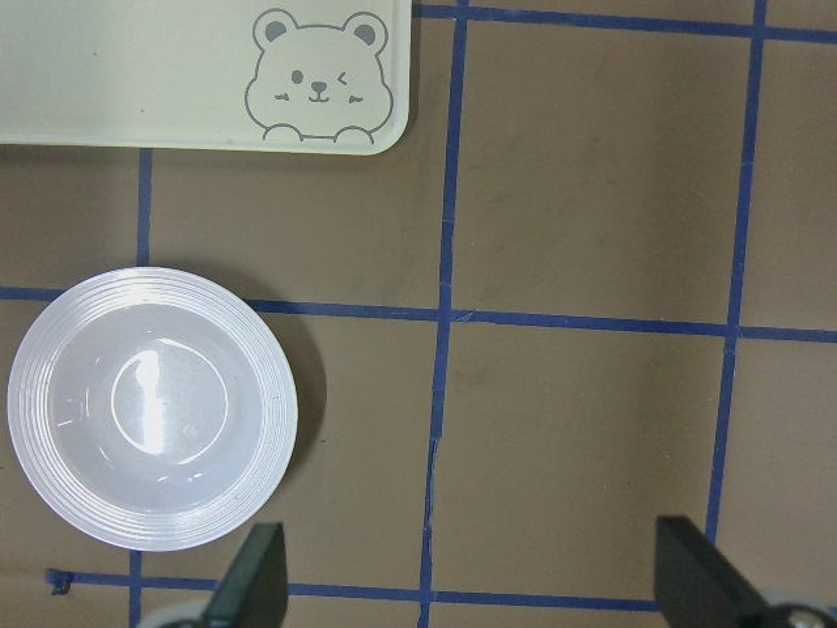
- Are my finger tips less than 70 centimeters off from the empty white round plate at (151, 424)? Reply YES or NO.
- YES
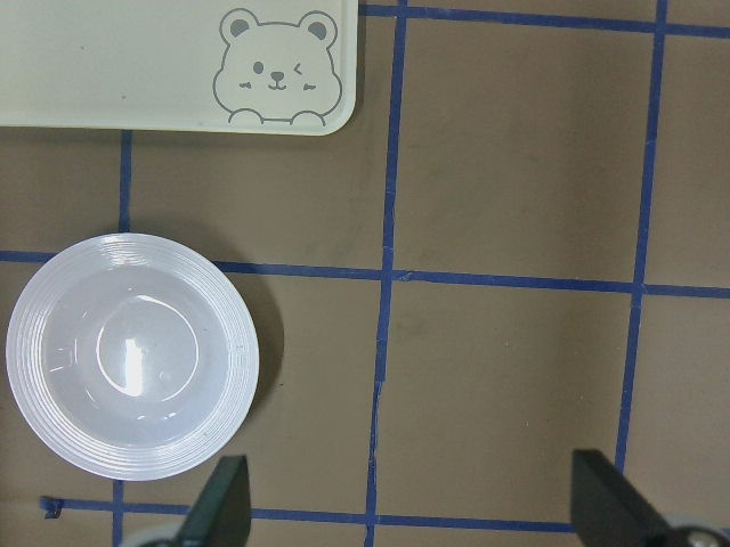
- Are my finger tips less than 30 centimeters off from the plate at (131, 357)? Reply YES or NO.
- NO
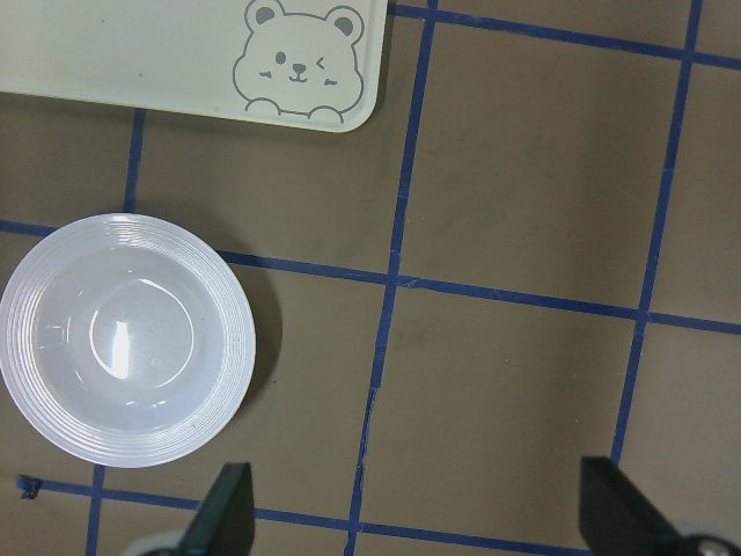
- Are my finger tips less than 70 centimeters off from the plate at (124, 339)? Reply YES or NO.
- YES
